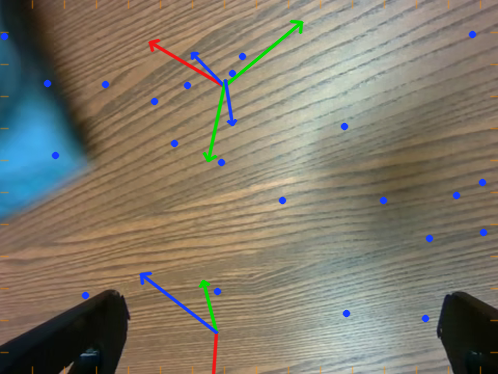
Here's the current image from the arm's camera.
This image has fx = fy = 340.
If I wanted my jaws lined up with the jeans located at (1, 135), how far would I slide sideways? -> 24 cm to the left
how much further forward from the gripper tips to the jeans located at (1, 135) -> 20 cm
